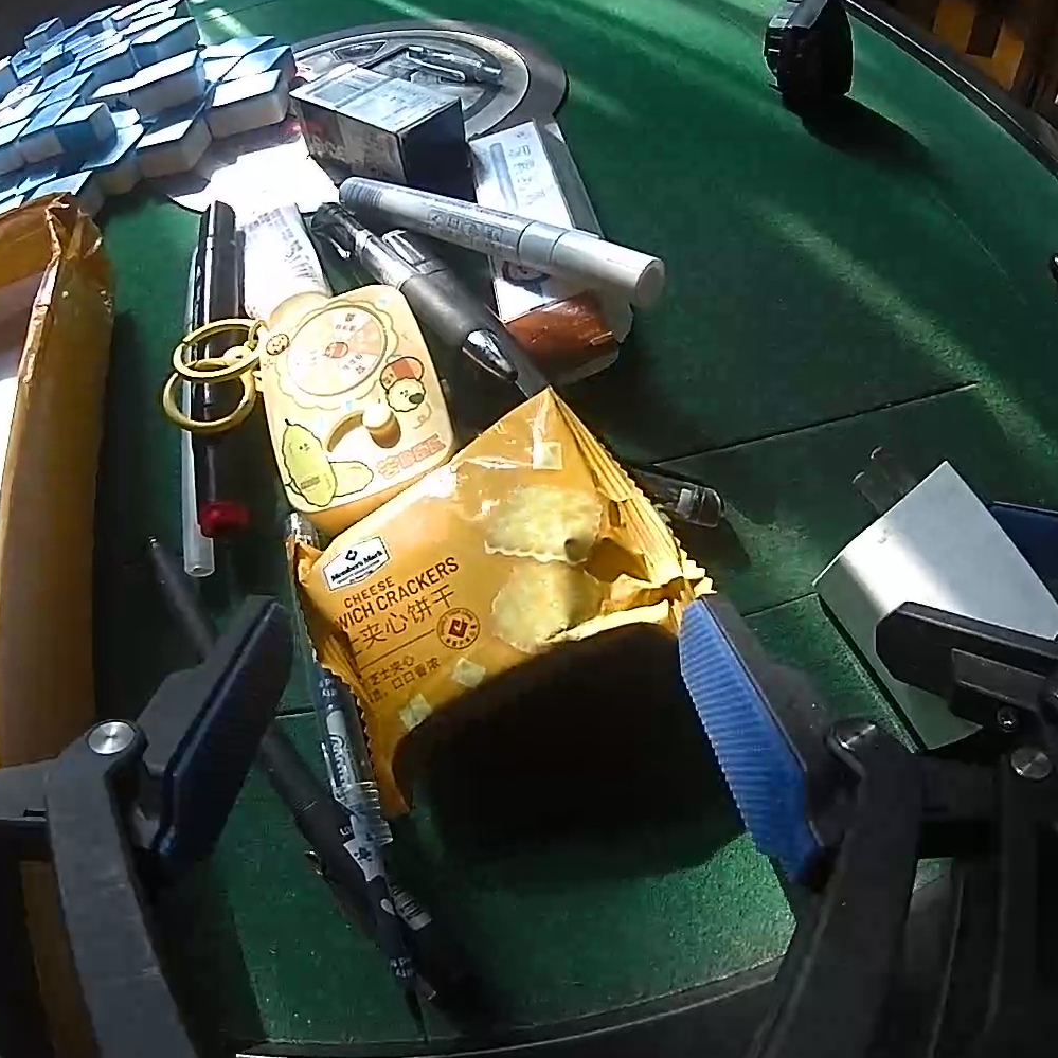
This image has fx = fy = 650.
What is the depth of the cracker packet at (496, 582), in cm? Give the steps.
Physical span ≈ 7.3 cm
Edges: (345, 684), (637, 488)
Apparent span = √((637 - 345)² + (684 - 488)²) = 352 px
Depth = focal length · physical span / apparent span = 650 · 7.3 / 352 = 13.5 cm
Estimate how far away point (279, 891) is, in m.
0.118
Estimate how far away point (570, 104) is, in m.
0.295
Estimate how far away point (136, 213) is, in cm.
27.8
